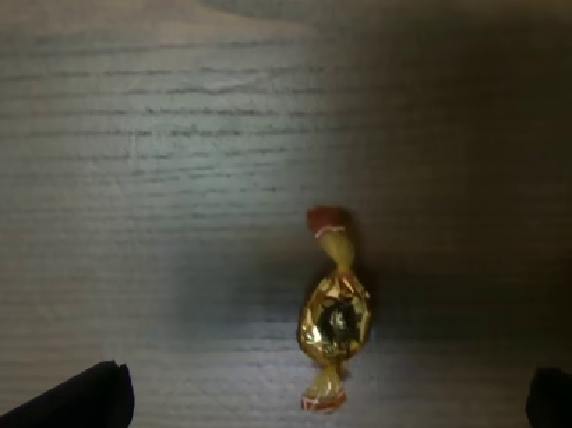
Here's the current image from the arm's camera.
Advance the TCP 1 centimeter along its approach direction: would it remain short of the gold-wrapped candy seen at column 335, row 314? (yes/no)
yes
